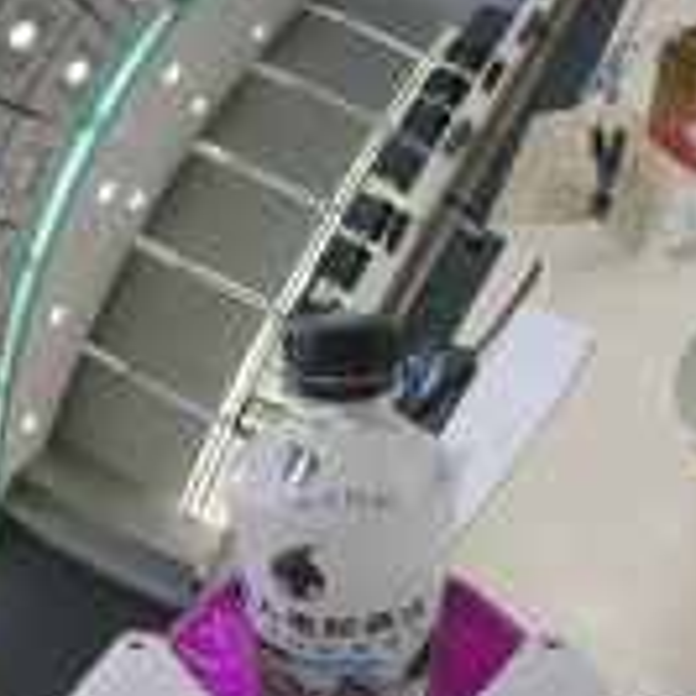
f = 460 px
distance from the desk at <546, 311> to the spot at pixel <7, 316> = 3.8 metres
relative depth the spot at pixel <149, 128> wrt the desk at <546, 311> = 3.2 metres
distance camera to the spot at pixel <295, 65> = 5.2 metres
